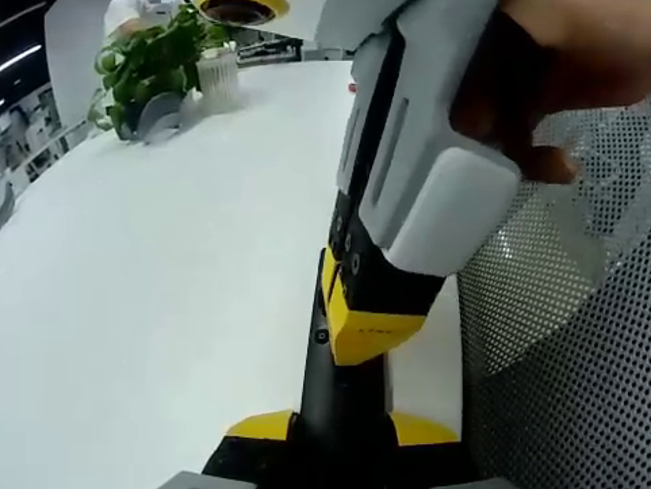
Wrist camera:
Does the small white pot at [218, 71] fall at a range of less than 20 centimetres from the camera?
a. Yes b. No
b
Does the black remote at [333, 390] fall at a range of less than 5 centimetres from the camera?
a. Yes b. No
b
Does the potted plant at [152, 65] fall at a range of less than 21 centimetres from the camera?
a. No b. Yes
a
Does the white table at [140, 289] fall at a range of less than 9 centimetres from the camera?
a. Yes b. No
b
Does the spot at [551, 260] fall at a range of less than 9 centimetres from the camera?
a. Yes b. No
b
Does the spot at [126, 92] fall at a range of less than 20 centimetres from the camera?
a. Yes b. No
b
